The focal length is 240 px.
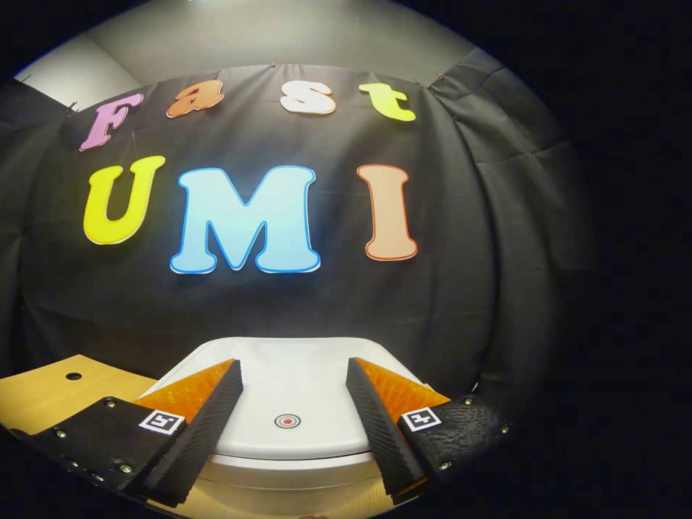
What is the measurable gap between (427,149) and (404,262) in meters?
0.452

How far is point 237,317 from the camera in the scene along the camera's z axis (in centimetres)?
46.9

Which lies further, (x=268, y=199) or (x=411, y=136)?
(x=411, y=136)

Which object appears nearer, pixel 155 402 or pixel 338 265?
pixel 155 402

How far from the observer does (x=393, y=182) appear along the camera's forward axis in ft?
2.030

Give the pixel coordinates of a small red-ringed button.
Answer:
[287, 422]

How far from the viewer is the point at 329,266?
54.1 cm

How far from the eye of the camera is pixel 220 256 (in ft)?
1.547

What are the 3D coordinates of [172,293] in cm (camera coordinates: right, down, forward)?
(-40.8, 9.2, 43.1)

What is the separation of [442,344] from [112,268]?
3.195ft

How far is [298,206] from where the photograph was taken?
21.00 inches

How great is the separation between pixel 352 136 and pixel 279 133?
218 millimetres

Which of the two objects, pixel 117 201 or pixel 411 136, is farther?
pixel 411 136

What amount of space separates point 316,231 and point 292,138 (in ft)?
1.062

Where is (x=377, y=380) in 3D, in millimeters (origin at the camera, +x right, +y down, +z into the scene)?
(24, 85, 126)

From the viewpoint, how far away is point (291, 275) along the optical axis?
20.20 inches

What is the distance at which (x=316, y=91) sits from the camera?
2.021 ft

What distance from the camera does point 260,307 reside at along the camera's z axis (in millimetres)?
487
